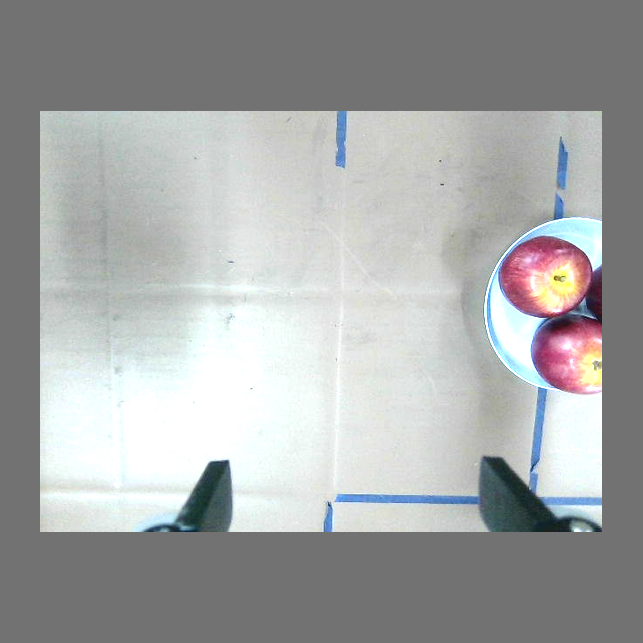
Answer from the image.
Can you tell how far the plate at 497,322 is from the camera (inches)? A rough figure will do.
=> about 17 in
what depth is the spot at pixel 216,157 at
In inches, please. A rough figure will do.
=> about 17 in
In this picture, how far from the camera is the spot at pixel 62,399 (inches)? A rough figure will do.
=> about 18 in
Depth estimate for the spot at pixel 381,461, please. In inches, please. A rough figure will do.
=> about 18 in
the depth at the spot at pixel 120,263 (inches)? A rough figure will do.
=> about 17 in
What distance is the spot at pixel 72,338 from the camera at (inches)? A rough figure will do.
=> about 17 in
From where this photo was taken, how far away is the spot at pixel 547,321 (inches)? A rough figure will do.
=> about 17 in
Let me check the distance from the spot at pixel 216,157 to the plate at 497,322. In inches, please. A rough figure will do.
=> about 14 in
